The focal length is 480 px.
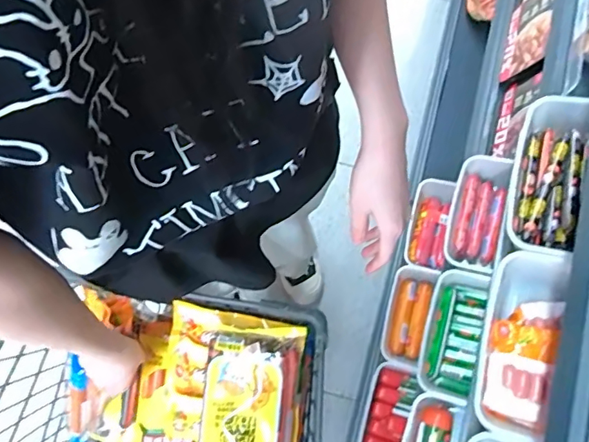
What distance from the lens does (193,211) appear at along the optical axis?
0.335m

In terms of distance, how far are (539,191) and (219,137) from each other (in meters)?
0.482

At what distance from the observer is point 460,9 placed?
1303 millimetres

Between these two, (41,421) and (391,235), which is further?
(41,421)

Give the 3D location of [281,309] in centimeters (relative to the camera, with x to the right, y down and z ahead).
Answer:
(-1.5, 10.4, 56.5)

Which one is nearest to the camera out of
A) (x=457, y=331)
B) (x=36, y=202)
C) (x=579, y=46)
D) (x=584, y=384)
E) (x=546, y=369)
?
(x=36, y=202)

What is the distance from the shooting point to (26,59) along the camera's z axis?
16.4 centimetres

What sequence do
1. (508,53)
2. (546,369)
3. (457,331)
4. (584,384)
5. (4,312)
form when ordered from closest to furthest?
(4,312) < (584,384) < (546,369) < (457,331) < (508,53)

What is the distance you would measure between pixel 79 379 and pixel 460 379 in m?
0.597

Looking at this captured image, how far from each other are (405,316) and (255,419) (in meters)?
0.622

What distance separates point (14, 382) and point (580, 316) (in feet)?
2.084

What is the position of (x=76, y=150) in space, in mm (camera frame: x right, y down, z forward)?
(-89, -29, 199)

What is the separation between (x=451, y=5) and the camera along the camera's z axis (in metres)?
1.328

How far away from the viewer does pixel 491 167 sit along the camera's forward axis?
90.2cm

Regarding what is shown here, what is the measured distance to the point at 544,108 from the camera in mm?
636

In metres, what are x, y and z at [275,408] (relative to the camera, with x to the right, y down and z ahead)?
(-0.022, 0.211, 0.538)

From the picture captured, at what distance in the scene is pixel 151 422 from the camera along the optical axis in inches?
24.71

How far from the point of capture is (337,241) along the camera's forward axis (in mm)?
1305

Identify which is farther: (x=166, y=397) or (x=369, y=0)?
(x=166, y=397)

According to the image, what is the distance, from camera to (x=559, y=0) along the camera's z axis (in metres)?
0.694

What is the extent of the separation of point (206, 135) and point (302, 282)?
3.065 feet

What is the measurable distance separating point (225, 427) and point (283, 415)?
0.067 meters
